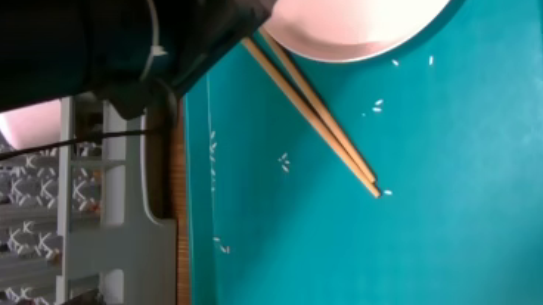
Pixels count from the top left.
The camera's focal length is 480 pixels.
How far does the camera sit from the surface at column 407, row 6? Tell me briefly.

Approximately 322 millimeters.

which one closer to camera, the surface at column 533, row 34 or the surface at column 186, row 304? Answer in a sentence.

The surface at column 533, row 34 is nearer the lens.

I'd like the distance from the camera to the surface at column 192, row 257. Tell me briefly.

Around 419 millimeters.

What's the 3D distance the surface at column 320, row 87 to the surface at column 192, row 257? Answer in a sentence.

The distance is about 181 millimeters.

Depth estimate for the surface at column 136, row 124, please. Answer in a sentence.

The depth is 419 millimeters.

